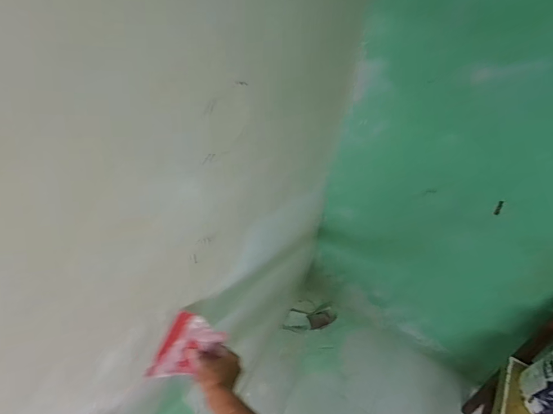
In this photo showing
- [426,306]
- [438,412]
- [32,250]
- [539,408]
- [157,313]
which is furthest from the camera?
[426,306]

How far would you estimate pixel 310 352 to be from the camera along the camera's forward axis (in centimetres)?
142.5

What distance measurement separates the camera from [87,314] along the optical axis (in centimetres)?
43.0

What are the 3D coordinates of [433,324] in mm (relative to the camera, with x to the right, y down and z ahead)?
(662, 496, 1462)

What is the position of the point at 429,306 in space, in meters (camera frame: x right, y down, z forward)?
(0.640, 0.415, 1.450)

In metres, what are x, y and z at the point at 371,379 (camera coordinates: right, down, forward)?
(0.371, 0.671, 1.352)

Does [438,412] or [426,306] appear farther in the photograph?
[426,306]

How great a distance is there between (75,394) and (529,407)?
3.756 feet

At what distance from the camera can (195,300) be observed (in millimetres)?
620

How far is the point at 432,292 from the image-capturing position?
1.416 metres

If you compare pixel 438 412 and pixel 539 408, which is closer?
pixel 539 408

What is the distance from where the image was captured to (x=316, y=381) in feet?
4.504

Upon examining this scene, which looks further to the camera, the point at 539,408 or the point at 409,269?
the point at 409,269

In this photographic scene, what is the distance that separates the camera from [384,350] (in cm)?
139.8

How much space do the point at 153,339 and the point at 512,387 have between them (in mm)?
1040

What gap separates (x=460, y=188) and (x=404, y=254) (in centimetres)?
44.9

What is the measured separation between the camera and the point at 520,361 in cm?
105.5

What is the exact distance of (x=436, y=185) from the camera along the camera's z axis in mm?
1147

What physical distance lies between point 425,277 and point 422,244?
0.549ft

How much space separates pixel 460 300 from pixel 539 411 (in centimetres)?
43.8

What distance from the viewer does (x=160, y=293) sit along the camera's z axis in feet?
1.782

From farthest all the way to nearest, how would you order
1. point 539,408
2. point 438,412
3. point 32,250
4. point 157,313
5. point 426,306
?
point 426,306 → point 438,412 → point 539,408 → point 157,313 → point 32,250

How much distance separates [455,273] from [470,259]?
0.122m
